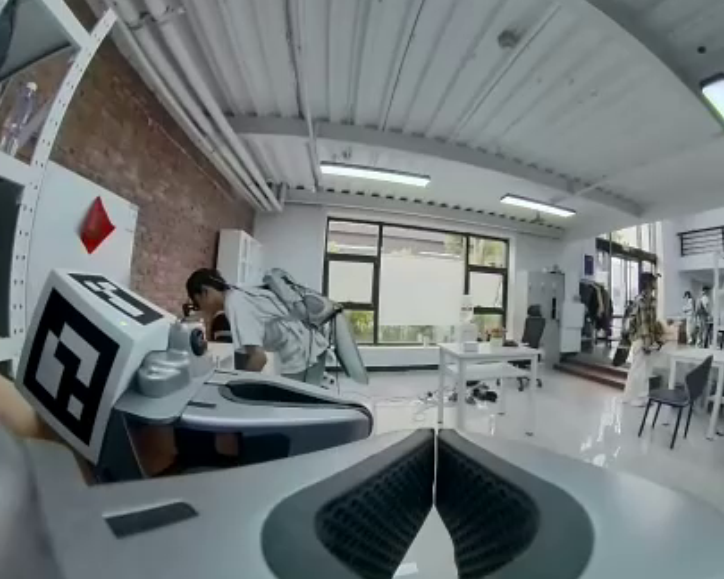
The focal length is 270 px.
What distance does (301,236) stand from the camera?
460.7 cm

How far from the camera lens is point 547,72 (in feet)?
4.454

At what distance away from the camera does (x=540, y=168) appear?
268.0 cm

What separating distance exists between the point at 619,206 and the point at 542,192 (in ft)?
4.085

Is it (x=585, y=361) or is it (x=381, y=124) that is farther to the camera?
(x=585, y=361)

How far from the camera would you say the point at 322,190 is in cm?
443.7

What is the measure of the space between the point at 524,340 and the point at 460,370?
229.8 centimetres

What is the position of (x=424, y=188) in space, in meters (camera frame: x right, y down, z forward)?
(0.902, -1.561, 3.946)

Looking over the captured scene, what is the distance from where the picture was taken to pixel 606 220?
3409mm

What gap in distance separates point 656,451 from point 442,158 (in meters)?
3.448

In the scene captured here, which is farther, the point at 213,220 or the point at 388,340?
the point at 388,340

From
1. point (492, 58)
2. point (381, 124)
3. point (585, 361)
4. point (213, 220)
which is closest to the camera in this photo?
point (492, 58)

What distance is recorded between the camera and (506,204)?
4034mm

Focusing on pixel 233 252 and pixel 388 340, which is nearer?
pixel 233 252

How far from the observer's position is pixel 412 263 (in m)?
4.872

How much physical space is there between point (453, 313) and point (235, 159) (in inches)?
163.47

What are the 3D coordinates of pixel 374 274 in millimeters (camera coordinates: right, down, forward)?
(214, -271, 4845)

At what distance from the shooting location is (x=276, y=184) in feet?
14.216

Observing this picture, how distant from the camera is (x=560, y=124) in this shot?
1843 millimetres

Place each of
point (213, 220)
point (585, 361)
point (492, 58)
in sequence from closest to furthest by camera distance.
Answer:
point (492, 58), point (213, 220), point (585, 361)

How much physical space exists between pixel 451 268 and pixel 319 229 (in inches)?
97.81

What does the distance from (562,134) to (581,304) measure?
3.754 m

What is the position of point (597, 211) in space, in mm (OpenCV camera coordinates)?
(3914, -1430, 3390)
